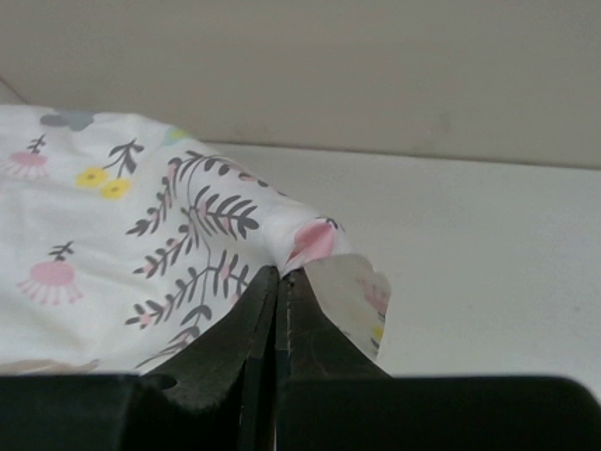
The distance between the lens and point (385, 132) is 577 mm.
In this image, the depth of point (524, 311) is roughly 469 mm.
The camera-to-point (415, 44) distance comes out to 464 mm.
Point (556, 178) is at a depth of 527 mm.
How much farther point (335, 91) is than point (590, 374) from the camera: 126 mm.
